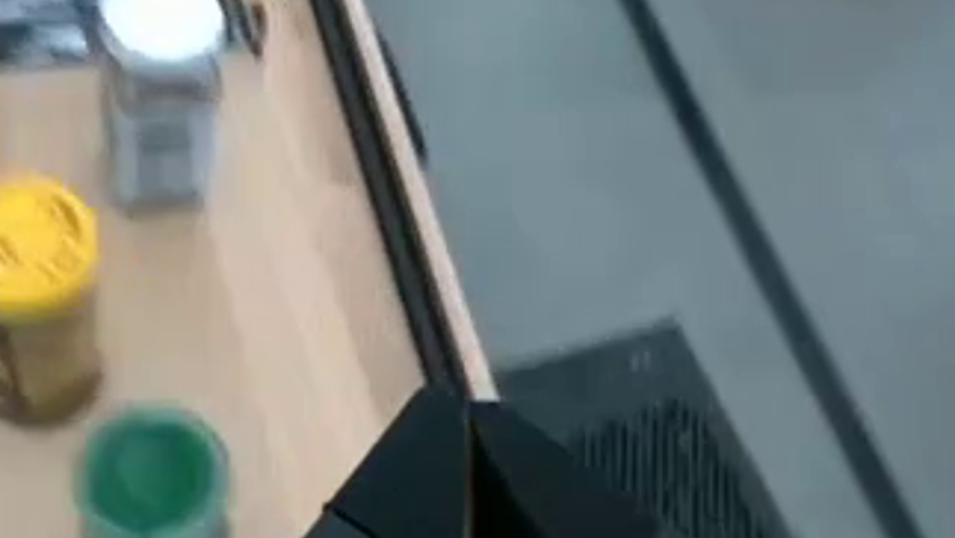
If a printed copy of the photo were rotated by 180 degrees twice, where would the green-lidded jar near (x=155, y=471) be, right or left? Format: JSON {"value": "left"}
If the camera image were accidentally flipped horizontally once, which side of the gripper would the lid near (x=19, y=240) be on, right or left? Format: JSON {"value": "right"}
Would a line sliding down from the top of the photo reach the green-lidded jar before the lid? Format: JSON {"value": "no"}
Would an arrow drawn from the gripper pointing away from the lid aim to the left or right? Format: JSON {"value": "right"}
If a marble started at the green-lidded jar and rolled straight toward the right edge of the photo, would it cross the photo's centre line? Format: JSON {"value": "yes"}
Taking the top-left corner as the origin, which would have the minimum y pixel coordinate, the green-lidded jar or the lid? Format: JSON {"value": "the lid"}
